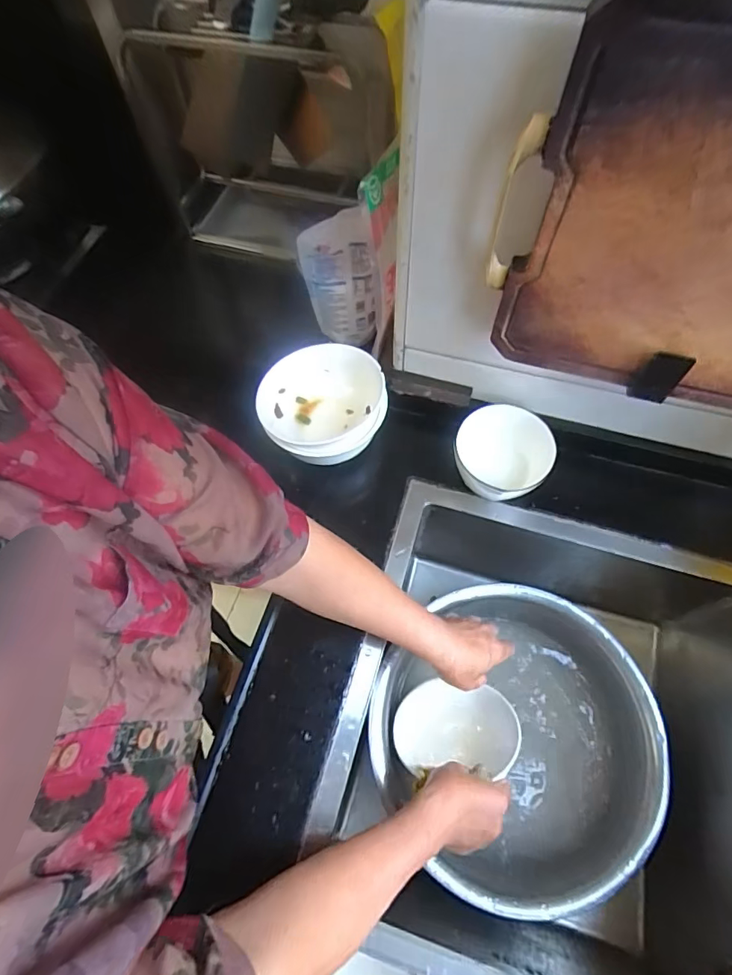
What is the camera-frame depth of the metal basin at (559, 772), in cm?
59.8
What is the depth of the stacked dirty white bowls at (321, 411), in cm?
58.2
